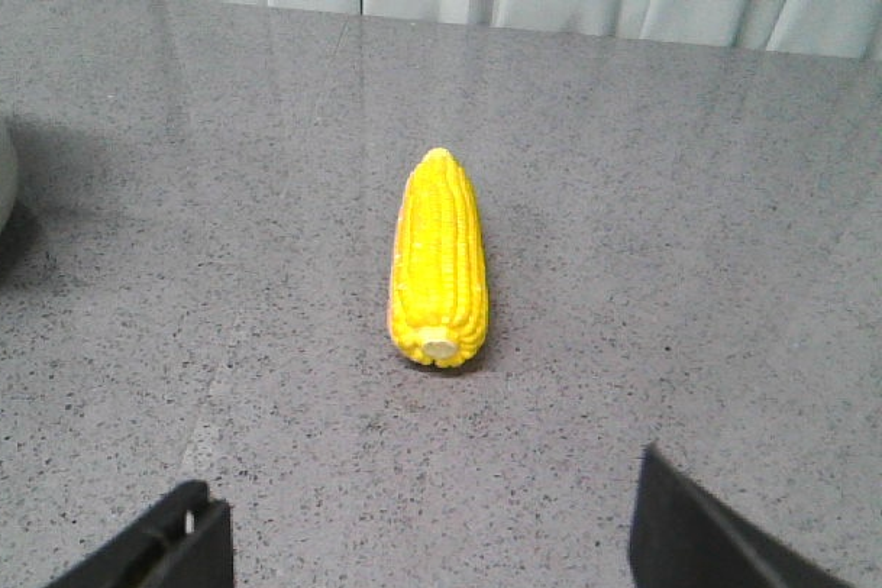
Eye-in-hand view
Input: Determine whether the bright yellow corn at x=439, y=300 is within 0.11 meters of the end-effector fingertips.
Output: no
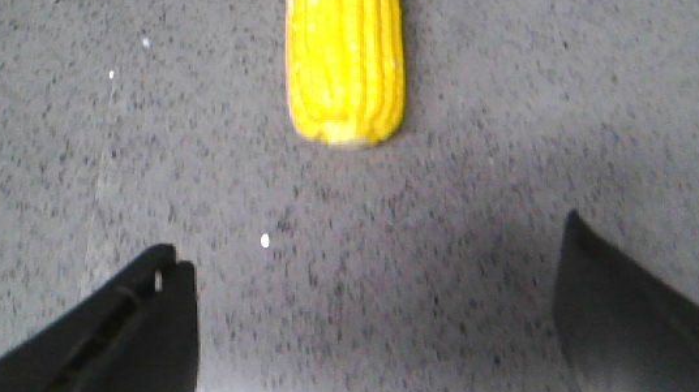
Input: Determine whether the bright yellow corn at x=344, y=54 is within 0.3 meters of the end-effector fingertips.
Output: yes
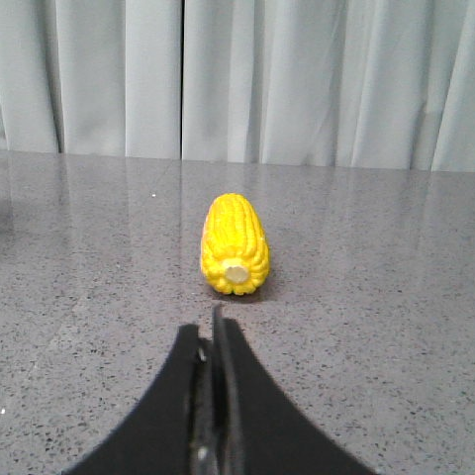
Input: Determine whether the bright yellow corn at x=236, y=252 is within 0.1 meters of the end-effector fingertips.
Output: no
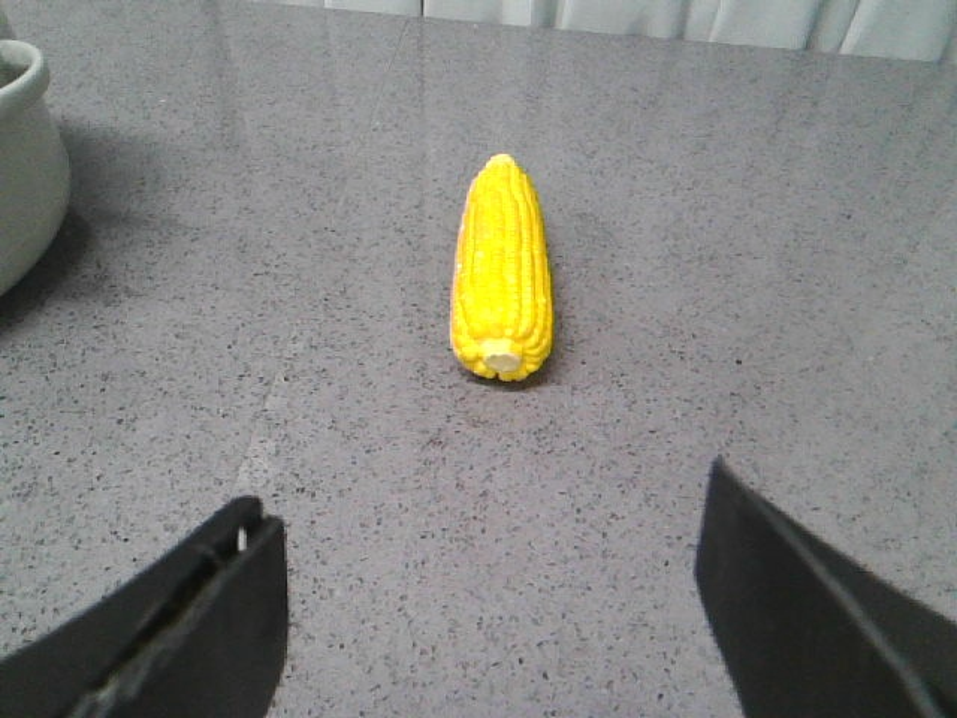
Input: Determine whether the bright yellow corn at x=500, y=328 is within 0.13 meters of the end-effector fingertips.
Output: no
